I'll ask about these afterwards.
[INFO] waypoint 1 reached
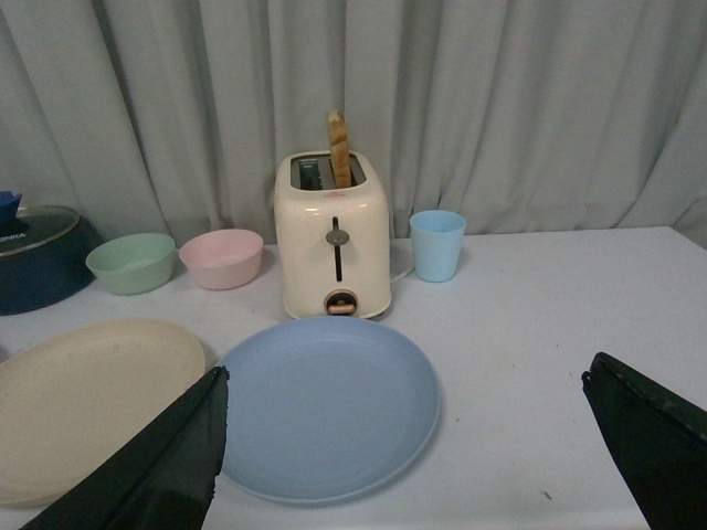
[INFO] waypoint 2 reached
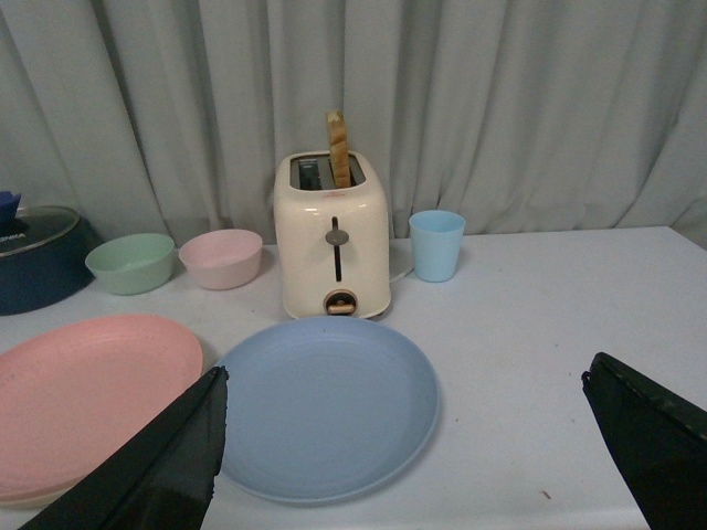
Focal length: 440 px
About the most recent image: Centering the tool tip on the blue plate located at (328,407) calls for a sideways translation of 34mm to the left.
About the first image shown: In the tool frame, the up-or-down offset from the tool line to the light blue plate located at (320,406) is 262mm down.
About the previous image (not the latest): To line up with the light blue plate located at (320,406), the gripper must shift left.
